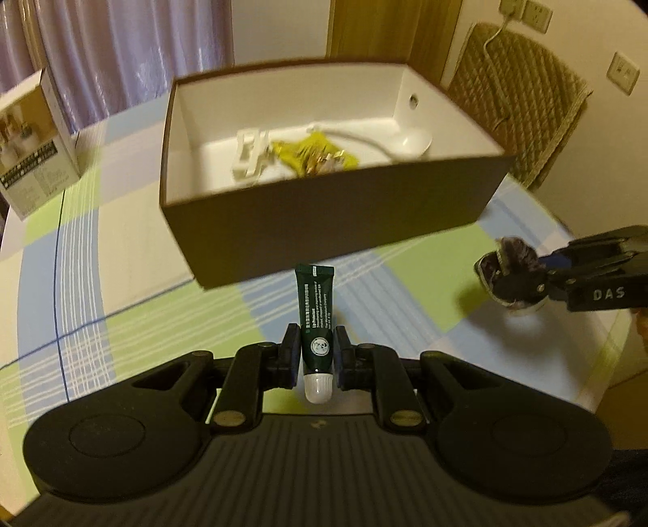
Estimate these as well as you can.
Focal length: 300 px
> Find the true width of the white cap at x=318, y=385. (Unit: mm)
13 mm.
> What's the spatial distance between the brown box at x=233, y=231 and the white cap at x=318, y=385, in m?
0.139 m.
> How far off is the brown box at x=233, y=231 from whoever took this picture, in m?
0.226 m.
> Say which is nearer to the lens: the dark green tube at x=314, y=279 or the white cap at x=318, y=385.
The white cap.
